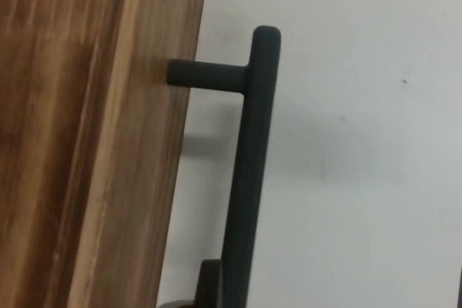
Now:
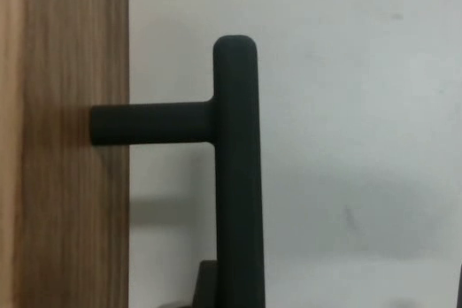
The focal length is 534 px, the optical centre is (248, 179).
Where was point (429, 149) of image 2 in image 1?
out of view
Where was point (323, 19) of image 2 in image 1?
out of view
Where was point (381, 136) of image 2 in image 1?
out of view
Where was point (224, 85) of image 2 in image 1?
moved
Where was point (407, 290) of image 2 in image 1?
out of view
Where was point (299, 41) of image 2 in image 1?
out of view
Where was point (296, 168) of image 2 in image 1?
out of view
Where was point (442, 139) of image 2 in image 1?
out of view
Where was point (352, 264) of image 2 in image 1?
out of view
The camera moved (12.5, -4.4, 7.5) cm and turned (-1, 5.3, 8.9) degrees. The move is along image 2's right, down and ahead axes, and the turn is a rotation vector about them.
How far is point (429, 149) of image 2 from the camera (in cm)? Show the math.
Same point in image 1: out of view, so can't triangulate
Estimated depth ≈ 24.1 cm
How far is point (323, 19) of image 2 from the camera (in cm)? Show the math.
Same point in image 1: out of view, so can't triangulate
Estimated depth ≈ 25.0 cm
